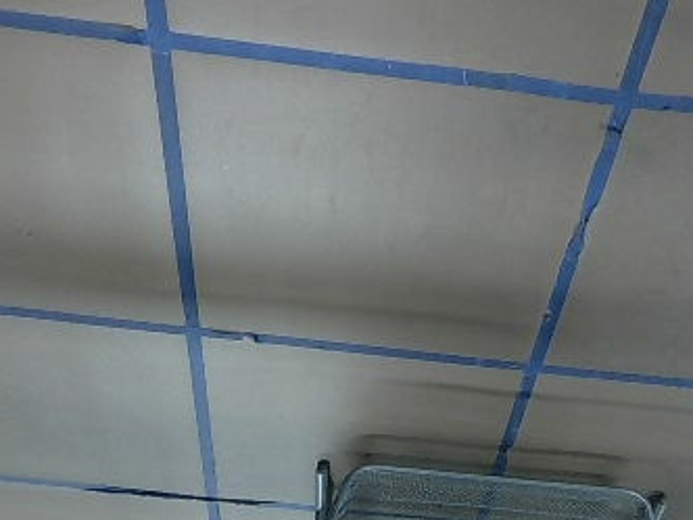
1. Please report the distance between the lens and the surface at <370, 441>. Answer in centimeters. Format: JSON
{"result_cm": 76.0}
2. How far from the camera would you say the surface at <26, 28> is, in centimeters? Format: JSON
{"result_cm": 50.3}
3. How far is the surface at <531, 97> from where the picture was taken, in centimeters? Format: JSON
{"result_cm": 49.9}
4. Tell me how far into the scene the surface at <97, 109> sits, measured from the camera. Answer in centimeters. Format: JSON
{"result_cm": 53.8}
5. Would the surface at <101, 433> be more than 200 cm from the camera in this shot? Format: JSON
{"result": false}
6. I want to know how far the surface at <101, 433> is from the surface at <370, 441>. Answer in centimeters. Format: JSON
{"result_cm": 21.7}
